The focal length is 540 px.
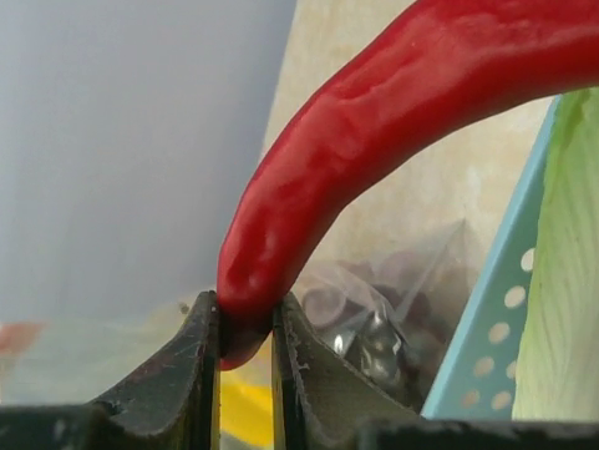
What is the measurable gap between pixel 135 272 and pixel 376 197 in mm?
420

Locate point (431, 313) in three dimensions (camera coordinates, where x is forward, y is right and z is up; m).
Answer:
(0.310, 0.074, -0.050)

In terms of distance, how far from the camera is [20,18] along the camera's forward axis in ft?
1.869

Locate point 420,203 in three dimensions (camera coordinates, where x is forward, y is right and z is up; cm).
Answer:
(36.6, 8.0, 1.4)

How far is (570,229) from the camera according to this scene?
13.9cm

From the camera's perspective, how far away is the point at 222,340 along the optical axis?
10.4 centimetres

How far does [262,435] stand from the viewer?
0.304 metres

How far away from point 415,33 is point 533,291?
91 millimetres

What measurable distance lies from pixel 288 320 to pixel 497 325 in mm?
109

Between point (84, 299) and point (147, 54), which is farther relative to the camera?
point (84, 299)

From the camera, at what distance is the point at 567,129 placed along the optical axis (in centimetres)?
13.7

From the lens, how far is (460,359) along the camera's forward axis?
20.1cm

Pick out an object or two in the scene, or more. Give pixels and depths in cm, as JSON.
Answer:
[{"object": "chili", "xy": [486, 64], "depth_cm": 8.9}]

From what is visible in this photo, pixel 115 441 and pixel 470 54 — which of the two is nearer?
pixel 115 441

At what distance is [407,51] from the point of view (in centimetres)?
9.4

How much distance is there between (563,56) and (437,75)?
1.9 cm

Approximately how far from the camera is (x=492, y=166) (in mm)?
312

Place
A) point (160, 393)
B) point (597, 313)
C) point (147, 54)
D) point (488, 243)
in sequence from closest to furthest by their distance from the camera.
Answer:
point (160, 393)
point (597, 313)
point (488, 243)
point (147, 54)
